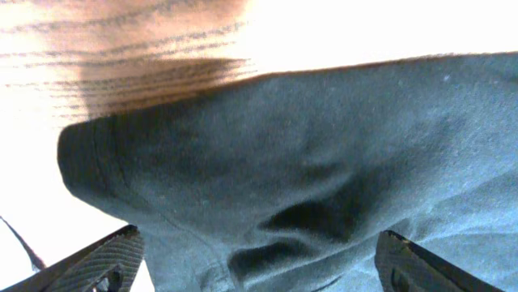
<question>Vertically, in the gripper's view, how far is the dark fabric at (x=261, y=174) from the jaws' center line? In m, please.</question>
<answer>Looking through the wrist camera, the vertical separation between the gripper's forward line and the dark fabric at (x=261, y=174) is 0.006 meters up.</answer>
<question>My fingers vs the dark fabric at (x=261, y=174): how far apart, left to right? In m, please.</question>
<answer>The lateral shift required before the jaws line up with the dark fabric at (x=261, y=174) is 0.002 meters right.</answer>
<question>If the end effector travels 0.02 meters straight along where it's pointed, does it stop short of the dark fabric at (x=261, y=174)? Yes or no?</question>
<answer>yes</answer>
